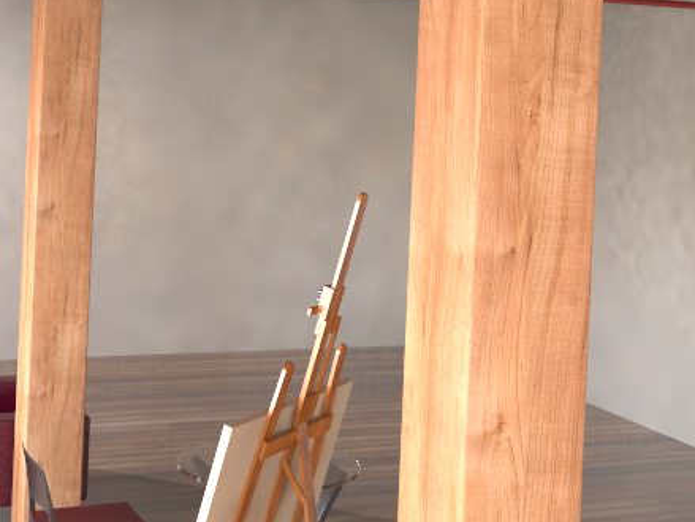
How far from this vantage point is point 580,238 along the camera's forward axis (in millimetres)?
2997

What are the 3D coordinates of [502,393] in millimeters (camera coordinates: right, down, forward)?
(319, 268, 2969)

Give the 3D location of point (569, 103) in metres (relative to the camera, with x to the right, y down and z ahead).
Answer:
(0.47, -0.33, 2.94)

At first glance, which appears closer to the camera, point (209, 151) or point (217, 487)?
point (217, 487)

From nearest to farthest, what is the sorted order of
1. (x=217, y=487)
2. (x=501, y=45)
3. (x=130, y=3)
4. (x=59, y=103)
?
(x=501, y=45) < (x=217, y=487) < (x=59, y=103) < (x=130, y=3)

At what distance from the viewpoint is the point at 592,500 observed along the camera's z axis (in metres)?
8.63

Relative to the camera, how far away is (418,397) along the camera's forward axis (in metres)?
3.13

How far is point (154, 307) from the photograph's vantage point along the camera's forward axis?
12147mm

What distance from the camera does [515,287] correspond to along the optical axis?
9.67ft

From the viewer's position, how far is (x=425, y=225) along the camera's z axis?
3.09 metres

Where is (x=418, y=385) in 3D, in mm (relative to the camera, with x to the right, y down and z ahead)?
(154, 267, 3130)

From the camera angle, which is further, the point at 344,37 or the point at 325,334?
the point at 344,37

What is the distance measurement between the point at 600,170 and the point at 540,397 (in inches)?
320

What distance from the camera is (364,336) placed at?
12998mm

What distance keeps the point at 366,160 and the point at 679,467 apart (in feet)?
14.6

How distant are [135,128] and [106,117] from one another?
0.87 ft

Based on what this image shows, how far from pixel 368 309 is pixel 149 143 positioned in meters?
2.59

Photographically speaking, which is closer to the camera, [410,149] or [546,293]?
[546,293]

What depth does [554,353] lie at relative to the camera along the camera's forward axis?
3.01m

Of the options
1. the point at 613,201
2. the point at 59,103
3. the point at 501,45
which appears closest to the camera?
the point at 501,45

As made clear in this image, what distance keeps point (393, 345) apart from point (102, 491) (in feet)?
17.1

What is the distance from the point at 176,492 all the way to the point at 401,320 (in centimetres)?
508

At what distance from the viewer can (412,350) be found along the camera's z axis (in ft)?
10.3
